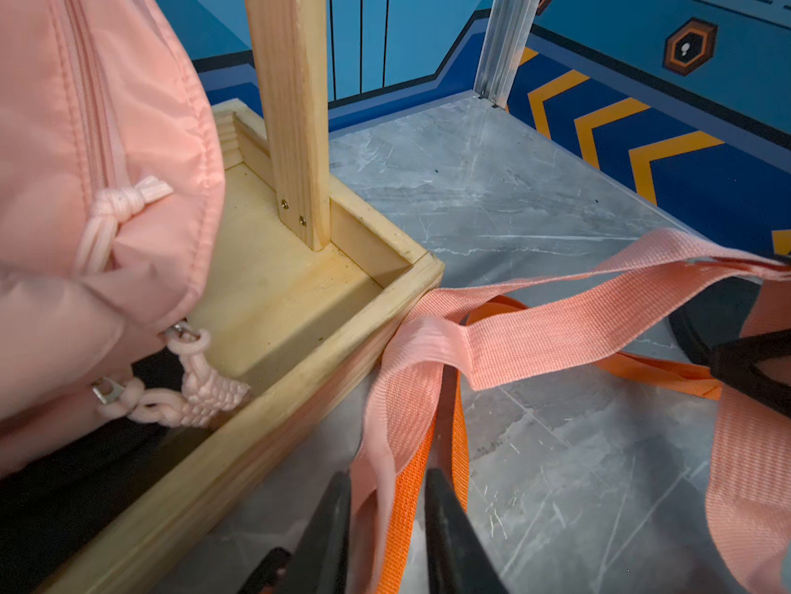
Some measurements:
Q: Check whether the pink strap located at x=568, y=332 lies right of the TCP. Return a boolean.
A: True
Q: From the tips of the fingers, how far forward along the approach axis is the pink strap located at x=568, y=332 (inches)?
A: Measured along the approach axis, the fingertips are short of the pink strap located at x=568, y=332 by 4 in.
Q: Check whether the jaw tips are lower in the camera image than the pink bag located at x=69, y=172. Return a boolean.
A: True.
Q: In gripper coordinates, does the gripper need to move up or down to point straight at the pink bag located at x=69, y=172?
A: To aim directly at the pink bag located at x=69, y=172, the end effector must shift, in its own frame, up.
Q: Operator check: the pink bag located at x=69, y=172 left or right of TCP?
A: Horizontally, the pink bag located at x=69, y=172 is offset from the gripper to the left.
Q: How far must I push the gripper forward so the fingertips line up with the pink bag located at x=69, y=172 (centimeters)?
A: Only counting the approach direction, the pink bag located at x=69, y=172 is forward of the fingertip plane by 8 cm.
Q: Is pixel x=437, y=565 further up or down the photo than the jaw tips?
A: In the photo, pixel x=437, y=565 appears further down.
